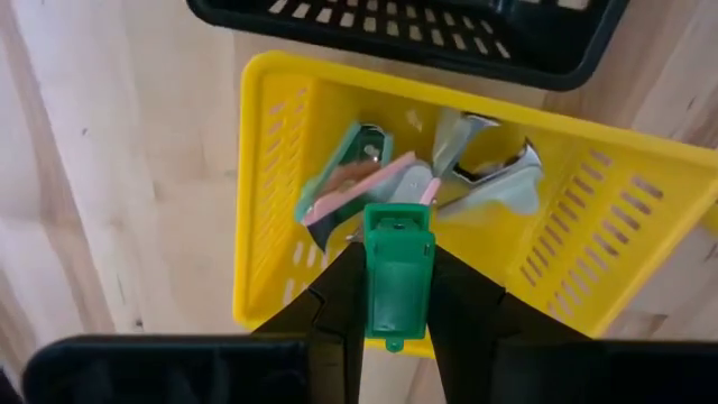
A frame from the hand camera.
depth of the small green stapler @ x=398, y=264 8.7 centimeters
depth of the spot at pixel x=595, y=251 15.5 centimeters
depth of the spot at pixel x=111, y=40 14.9 centimeters
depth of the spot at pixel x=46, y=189 18.5 centimeters
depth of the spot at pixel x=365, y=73 9.8 centimeters
